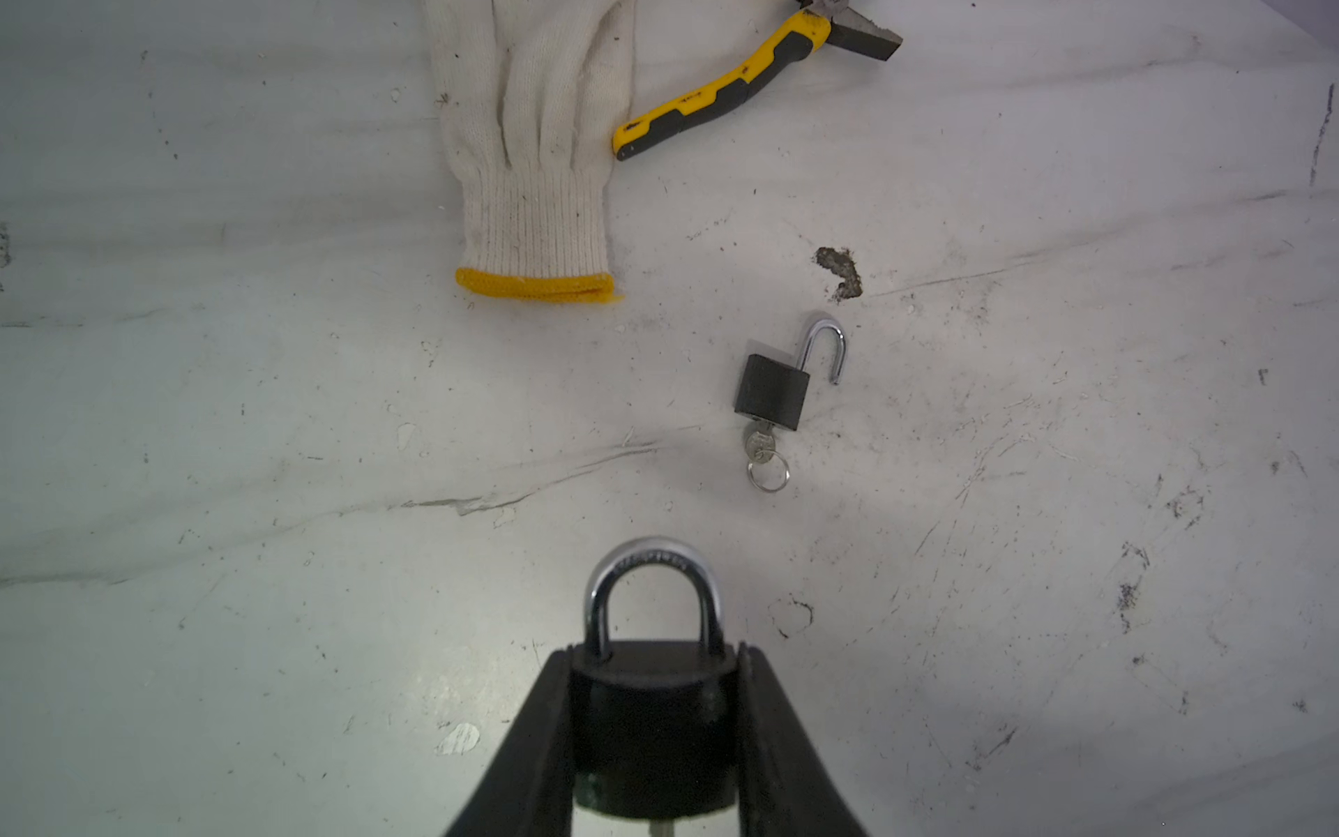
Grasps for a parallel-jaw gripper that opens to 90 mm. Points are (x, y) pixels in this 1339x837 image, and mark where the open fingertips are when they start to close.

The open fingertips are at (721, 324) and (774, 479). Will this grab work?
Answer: No

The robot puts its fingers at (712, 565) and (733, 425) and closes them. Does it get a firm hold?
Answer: No

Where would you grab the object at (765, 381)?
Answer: [[713, 396], [810, 430]]

